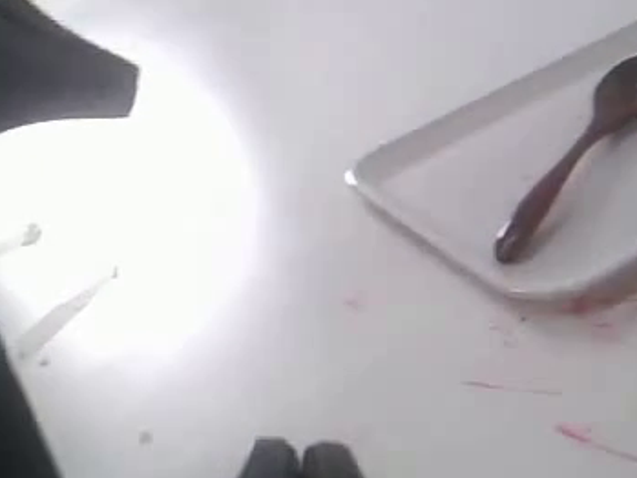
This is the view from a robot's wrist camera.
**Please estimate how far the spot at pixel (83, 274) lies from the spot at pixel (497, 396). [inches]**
11.3 in

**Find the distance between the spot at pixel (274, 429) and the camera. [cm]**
38.0 cm

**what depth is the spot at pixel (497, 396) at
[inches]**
14.2 in

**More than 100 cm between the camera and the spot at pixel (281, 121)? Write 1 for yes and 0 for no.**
0

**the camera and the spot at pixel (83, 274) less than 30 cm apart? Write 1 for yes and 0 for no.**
0

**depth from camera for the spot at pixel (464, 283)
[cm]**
43.1 cm

